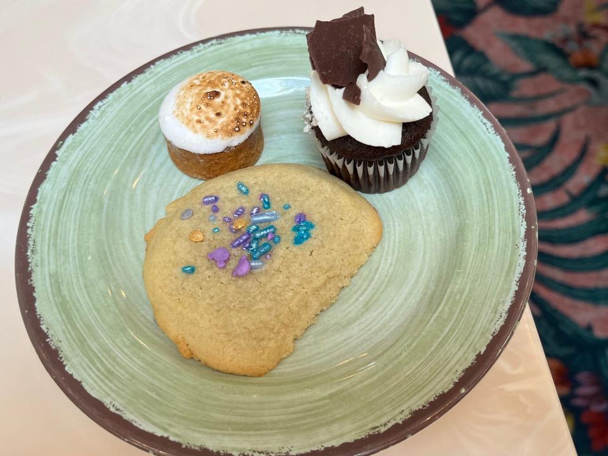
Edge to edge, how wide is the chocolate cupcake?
About 5.9 cm.

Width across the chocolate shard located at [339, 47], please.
About 3.6 cm.

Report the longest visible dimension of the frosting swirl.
About 5.6 cm.

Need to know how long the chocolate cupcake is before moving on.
About 8.4 cm.

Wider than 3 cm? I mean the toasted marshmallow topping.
Yes.

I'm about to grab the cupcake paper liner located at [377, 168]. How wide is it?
About 5.8 cm.

